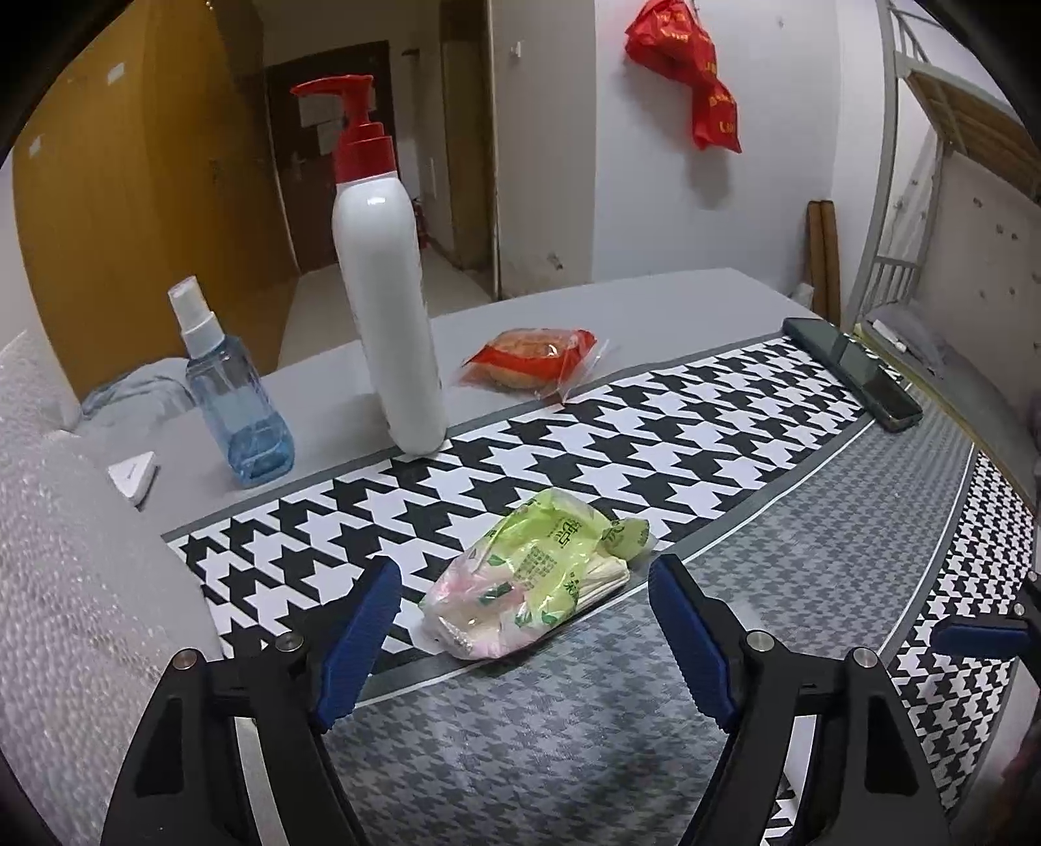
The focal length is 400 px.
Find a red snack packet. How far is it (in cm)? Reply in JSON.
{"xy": [526, 356], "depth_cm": 25.2}
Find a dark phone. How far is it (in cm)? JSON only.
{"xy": [851, 371], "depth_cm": 26.2}
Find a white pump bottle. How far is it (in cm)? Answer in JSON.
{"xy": [388, 287], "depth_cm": 15.3}
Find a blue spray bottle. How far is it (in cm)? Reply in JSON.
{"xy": [238, 410], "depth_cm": 18.1}
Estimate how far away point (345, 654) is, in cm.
7.3
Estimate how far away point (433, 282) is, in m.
2.440
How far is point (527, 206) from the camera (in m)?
1.436
